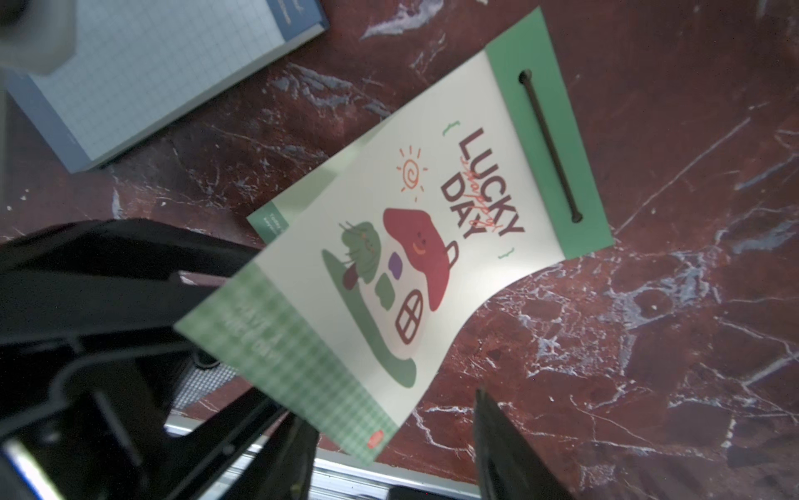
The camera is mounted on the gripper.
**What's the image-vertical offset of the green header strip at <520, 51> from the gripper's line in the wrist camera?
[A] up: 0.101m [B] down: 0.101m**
A

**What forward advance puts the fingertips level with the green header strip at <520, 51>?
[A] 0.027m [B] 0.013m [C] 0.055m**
C

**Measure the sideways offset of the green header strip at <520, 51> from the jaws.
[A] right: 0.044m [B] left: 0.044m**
A

